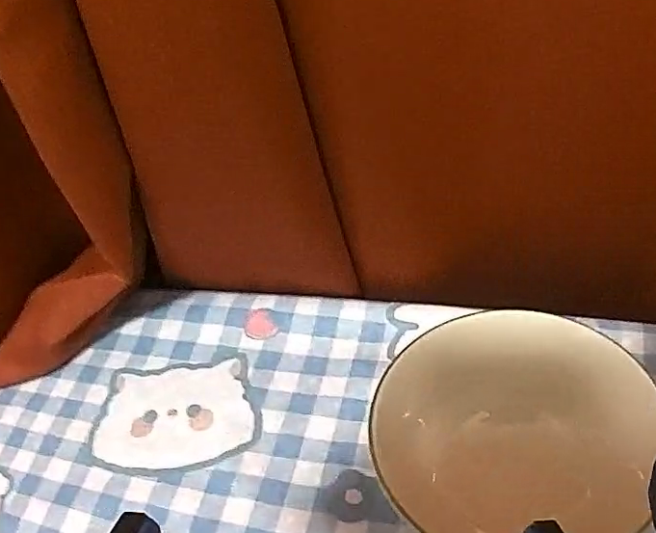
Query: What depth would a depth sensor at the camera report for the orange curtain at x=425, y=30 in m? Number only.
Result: 0.251
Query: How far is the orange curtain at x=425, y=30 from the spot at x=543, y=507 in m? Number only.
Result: 0.217
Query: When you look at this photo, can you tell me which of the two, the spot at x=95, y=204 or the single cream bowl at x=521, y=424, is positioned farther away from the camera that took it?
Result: spot at x=95, y=204
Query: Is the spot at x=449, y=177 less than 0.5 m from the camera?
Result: Yes.
